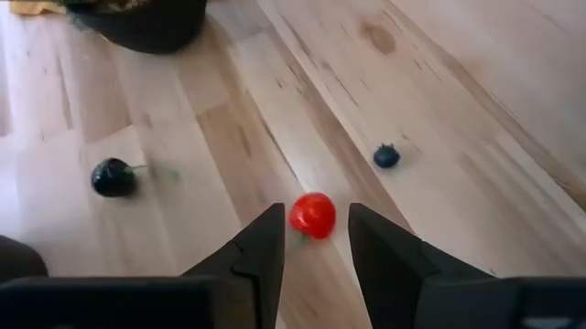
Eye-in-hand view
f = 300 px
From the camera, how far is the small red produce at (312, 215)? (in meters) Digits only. 0.162
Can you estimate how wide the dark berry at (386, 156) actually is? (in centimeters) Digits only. 1.4
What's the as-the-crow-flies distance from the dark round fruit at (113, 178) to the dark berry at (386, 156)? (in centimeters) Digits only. 17.1
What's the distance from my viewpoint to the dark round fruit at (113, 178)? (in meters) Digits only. 0.186
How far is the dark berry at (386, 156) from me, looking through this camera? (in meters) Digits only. 0.180
